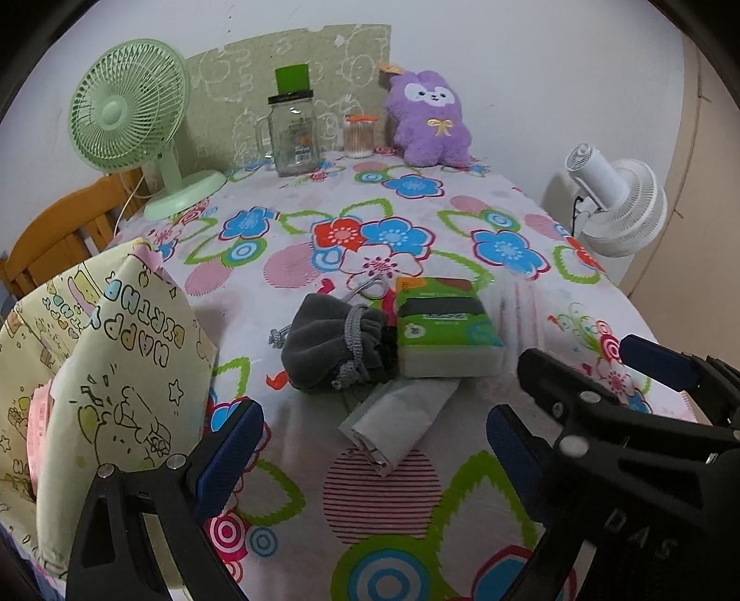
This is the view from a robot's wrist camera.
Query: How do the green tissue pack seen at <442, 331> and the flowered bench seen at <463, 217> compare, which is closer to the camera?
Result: The green tissue pack
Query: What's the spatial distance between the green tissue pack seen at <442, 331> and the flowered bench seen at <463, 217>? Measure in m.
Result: Approx. 0.205 metres
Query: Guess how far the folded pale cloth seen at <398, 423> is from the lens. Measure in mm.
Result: Approx. 127 millimetres
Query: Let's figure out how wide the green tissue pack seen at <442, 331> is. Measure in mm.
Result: Approx. 51 millimetres
